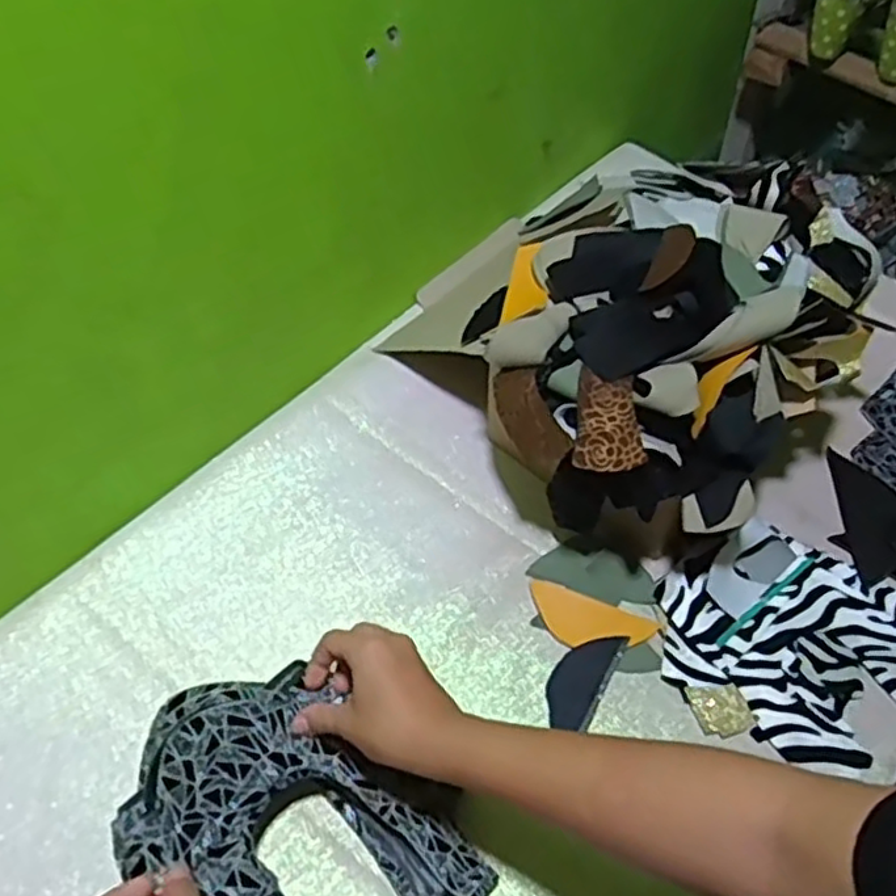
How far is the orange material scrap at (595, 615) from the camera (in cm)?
66.2
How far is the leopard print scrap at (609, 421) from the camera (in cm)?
59.1
